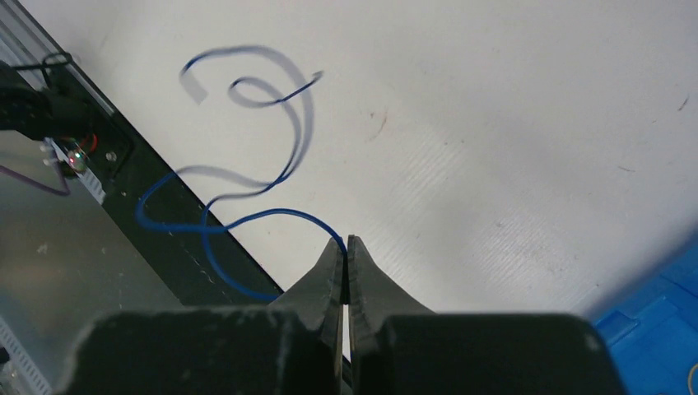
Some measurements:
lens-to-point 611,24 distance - 31.7 cm
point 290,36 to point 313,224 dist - 22.4 cm
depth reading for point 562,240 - 34.1 cm
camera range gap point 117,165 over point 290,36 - 10.1 cm
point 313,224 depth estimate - 42.5 cm
